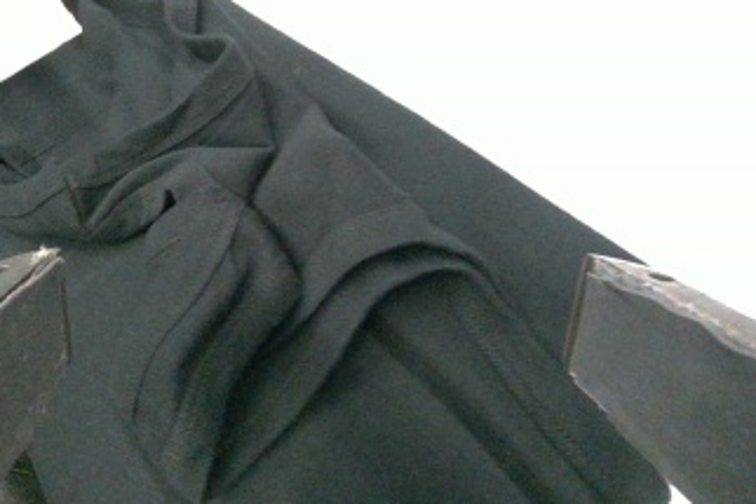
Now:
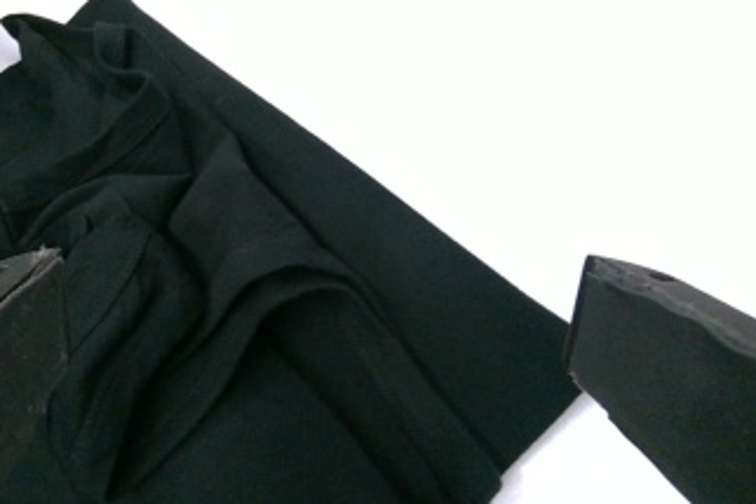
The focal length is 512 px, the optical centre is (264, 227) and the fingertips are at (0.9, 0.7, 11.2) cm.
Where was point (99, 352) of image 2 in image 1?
[194, 338]
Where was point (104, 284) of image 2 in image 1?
[195, 263]
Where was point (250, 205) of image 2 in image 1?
[351, 177]
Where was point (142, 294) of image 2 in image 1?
[236, 274]
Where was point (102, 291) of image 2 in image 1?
[192, 271]
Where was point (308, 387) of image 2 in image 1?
[421, 380]
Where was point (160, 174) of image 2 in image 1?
[243, 147]
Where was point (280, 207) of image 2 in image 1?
[385, 180]
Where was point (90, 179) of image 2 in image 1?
[164, 153]
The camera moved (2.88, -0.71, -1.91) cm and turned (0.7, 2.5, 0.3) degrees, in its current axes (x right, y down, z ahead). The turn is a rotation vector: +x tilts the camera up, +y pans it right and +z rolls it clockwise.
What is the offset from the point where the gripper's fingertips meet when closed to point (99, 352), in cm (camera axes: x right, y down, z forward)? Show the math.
In image 1: (194, 338)
Lens distortion: small
Corrected for the turn = (194, 338) rotated by (-0.7, -2.5, -0.3) degrees = (171, 346)
Shift in x = 171 - 99 = 72 px
Pixels from centre = 171 - 264 = -93 px
Depth = (focal length · move right - pixels from centre · move ahead) / shift = (512 · 2.88 - (-93) · (-1.91)) / 72 = (1474.56 - 177.63) / 72 = 1296.93 / 72 = 18.0 cm
Right of the camera = (x - centre x) · depth / focal length = (99 - 264) · 18.0 / 512 = -5.8 cm
Down from the camera = (y - centre y) · depth / focal length = (352 - 227) · 18.0 / 512 = 4.4 cm
Offset = (right, down, depth) - fingertips = (-5.8, 4.4, 18.0) - (0.9, 0.7, 11.2) = (-6.7, 3.7, 6.8) cm
Between the fingers? no
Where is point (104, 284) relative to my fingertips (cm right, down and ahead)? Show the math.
In image 1: (195, 263)
Lens distortion: small
Corrected for the turn = (195, 263) rotated by (-0.7, -2.5, -0.3) degrees = (172, 270)
Shift in x = 172 - 104 = 68 px
Pixels from centre = 172 - 264 = -92 px
Depth = (focal length · move right - pixels from centre · move ahead) / shift = (512 · 2.88 - (-92) · (-1.91)) / 68 = (1474.56 - 175.72) / 68 = 1298.84 / 68 = 19.1 cm
Right of the camera = (x - centre x) · depth / focal length = (104 - 264) · 19.1 / 512 = -6.0 cm
Down from the camera = (y - centre y) · depth / focal length = (284 - 227) · 19.1 / 512 = 2.1 cm
Offset = (right, down, depth) - fingertips = (-6.0, 2.1, 19.1) - (0.9, 0.7, 11.2) = (-6.9, 1.4, 7.9) cm
Between the fingers? no
